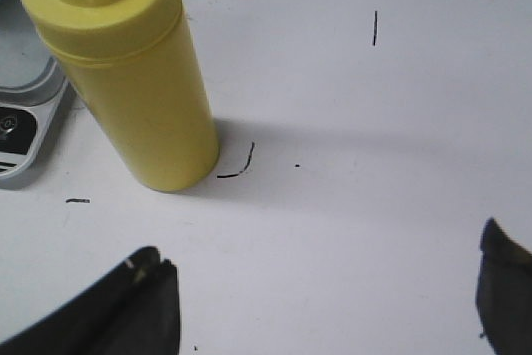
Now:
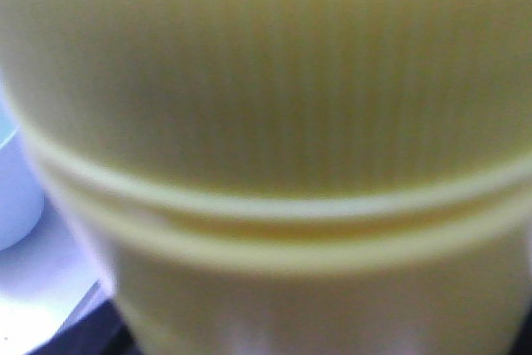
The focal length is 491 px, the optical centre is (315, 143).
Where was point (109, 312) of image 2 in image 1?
on the gripper
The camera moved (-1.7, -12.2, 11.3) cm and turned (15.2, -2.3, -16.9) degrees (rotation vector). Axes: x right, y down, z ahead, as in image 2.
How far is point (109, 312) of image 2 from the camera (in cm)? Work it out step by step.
Match in image 1: it moves with the camera, so can't triangulate
Depth by eye ≈ 6.3 cm
